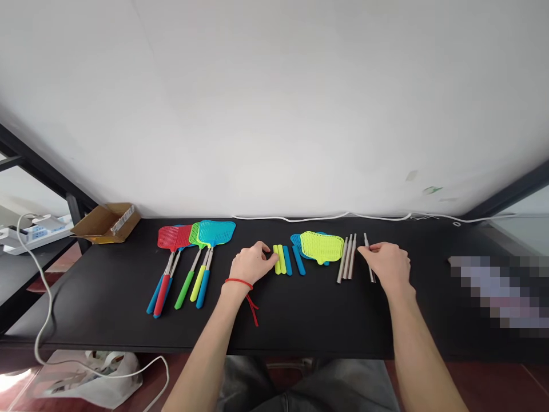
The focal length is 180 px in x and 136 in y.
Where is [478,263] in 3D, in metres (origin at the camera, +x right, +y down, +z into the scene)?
(0.464, 0.174, 0.468)

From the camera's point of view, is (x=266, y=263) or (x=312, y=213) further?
(x=312, y=213)

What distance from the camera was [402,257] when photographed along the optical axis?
15.97 inches

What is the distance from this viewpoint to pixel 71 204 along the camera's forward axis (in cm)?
45.2

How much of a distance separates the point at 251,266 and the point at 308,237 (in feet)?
0.676

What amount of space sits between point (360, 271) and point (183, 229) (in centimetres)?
48.6

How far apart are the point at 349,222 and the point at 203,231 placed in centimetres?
44.9

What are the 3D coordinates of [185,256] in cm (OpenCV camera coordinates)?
(-23.3, 17.5, 45.3)

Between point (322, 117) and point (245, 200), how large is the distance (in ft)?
1.030

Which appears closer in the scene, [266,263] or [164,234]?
[266,263]

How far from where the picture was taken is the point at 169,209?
1.780 ft

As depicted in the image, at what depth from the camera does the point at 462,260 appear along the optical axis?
1.572ft

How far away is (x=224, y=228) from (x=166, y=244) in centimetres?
16.5

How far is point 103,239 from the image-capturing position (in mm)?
470

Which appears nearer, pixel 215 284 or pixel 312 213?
pixel 215 284

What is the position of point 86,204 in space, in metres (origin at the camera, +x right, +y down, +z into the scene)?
(-0.548, -0.005, 0.478)

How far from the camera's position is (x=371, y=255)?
16.67 inches

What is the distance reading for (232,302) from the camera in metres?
0.309

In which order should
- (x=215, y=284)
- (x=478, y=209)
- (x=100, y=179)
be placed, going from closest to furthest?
(x=215, y=284)
(x=100, y=179)
(x=478, y=209)

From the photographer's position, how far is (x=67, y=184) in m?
0.427

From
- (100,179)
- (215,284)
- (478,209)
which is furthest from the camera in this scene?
(478,209)

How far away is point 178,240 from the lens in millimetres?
486

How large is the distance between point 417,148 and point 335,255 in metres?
0.387
